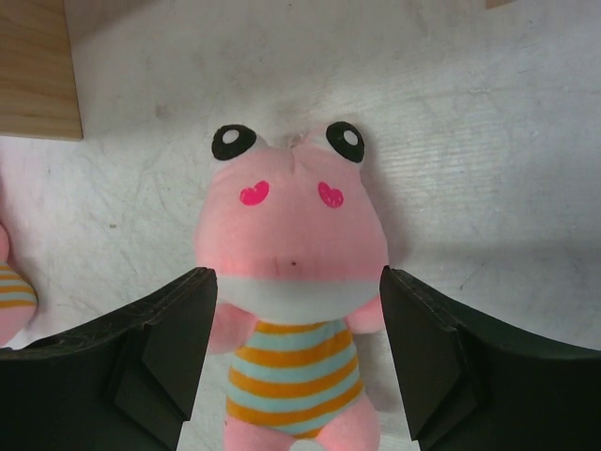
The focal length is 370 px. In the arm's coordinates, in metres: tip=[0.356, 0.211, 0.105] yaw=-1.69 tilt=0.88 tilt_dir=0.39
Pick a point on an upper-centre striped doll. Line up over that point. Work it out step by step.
Upper-centre striped doll: pixel (291, 239)
Going straight down, the gripper lands at: (330, 254)
Error right in the picture ≈ -0.016 m
Error up in the picture ≈ 0.007 m
Picture right, in the arm's axes = (cos(yaw), sin(yaw)) = (cos(-1.69), sin(-1.69)) = (-0.119, -0.993)
Picture up, in the arm's axes = (-sin(yaw), cos(yaw)) = (0.993, -0.119)
Move = error right * picture right + error up * picture up = -0.016 * (-0.119, -0.993) + 0.007 * (0.993, -0.119) = (0.009, 0.015) m
Goal = tip + move = (0.356, 0.211) + (0.009, 0.015) = (0.365, 0.226) m
Length of the move = sqrt(0.009^2 + 0.015^2) = 0.017 m
Already lined up (within 0.02 m)? 0.017 < 0.02, so yes
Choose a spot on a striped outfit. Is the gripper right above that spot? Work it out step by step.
Striped outfit: pixel (295, 378)
Going straight down, the gripper lands at: (330, 254)
Error right in the picture ≈ -0.022 m
Error up in the picture ≈ -0.073 m
Picture right, in the arm's axes = (cos(yaw), sin(yaw)) = (cos(-1.69), sin(-1.69)) = (-0.119, -0.993)
Picture up, in the arm's axes = (-sin(yaw), cos(yaw)) = (0.993, -0.119)
Move = error right * picture right + error up * picture up = -0.022 * (-0.119, -0.993) + (-0.073) * (0.993, -0.119) = (-0.070, 0.031) m
Goal = tip + move = (0.356, 0.211) + (-0.070, 0.031) = (0.286, 0.242) m
Length of the move = sqrt((-0.070)^2 + 0.031^2) = 0.077 m
Lined up (within 0.02 m)? 0.077 >= 0.02, so no
